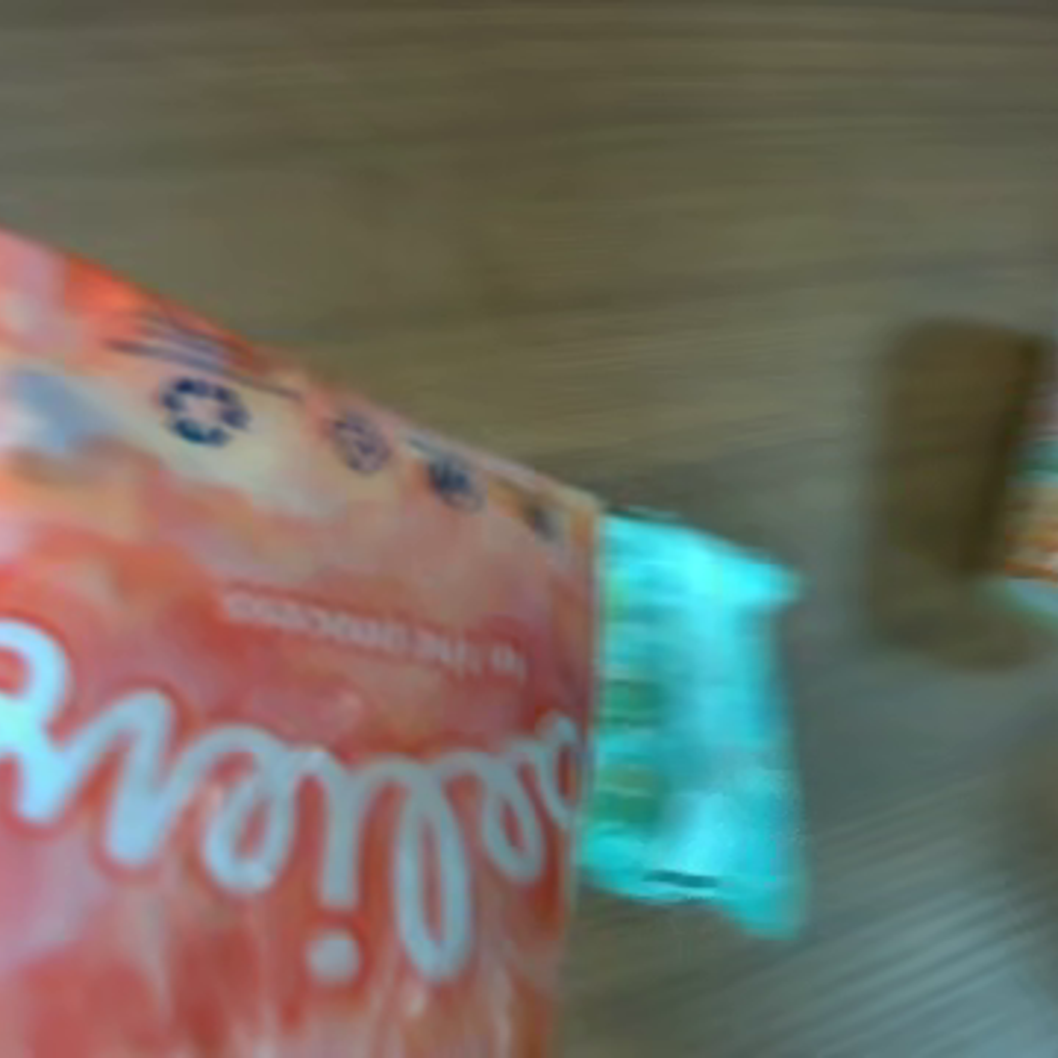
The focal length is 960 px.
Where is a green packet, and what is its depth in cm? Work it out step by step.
Pixel: (692, 824)
Opposite edges: (689, 899), (717, 542)
Size in the image = √((717 − 689)² + (899 − 542)²) = 358 px
Actual size ≈ 9.5 cm
Distance from the camera = focal length × actual size / size in the image = 960 × 9.5 / 358 = 25.5 cm
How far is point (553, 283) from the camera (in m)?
0.296
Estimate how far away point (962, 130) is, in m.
0.362
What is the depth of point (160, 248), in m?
0.255
